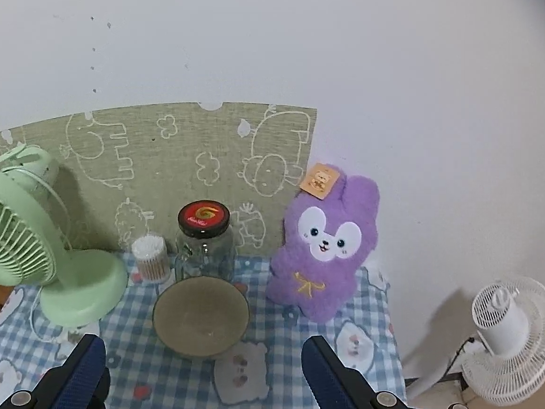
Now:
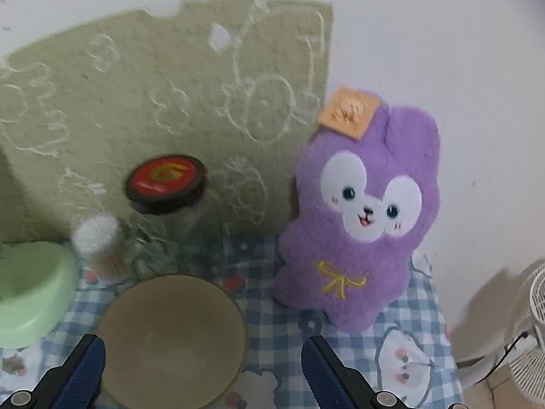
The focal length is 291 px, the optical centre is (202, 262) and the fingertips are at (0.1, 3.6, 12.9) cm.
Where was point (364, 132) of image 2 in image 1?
[327, 194]
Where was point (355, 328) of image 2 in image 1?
[321, 319]
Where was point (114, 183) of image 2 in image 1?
[161, 213]
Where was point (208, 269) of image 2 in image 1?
[223, 277]
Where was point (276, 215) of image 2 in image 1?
[270, 243]
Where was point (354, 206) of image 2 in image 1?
[317, 239]
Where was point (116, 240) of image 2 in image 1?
[162, 253]
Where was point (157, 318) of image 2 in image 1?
[192, 305]
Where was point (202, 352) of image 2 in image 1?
[220, 325]
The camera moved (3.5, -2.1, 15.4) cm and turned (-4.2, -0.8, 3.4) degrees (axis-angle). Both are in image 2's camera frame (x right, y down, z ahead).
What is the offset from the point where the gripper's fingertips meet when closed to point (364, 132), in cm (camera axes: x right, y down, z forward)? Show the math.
Match in image 1: (327, 194)
Lens distortion: too large to triangulate
Depth by eye ≈ 18.7 cm
Right of the camera ≈ 12.8 cm
Down from the camera ≈ -10.3 cm
From the fingertips = (right, down, depth) - fingertips = (12.8, -10.3, 18.7) - (0.1, 3.6, 12.9) = (12.7, -13.9, 5.8) cm
Between the fingers? no
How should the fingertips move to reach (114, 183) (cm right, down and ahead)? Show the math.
Match in image 1: (161, 213)
Lens distortion: too large to triangulate
Depth by eye ≈ 32.0 cm
Right of the camera ≈ -10.4 cm
Down from the camera ≈ -9.2 cm
From the fingertips = (right, down, depth) - fingertips = (-10.4, -9.2, 32.0) - (0.1, 3.6, 12.9) = (-10.5, -12.8, 19.1) cm
Between the fingers? no
